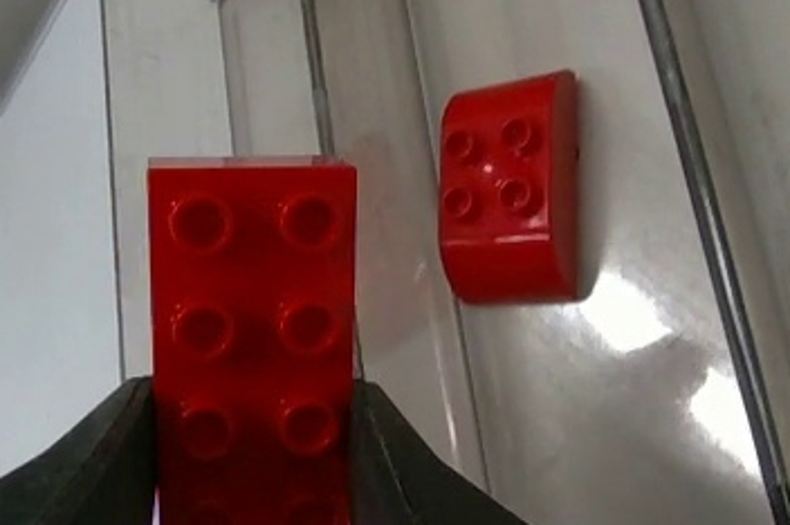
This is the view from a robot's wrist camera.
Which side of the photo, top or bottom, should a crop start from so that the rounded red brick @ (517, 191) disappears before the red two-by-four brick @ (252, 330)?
top
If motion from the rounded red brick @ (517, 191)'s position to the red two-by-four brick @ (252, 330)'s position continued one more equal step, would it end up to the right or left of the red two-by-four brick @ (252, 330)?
left
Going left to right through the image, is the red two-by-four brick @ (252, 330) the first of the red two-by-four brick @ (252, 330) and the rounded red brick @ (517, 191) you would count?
yes
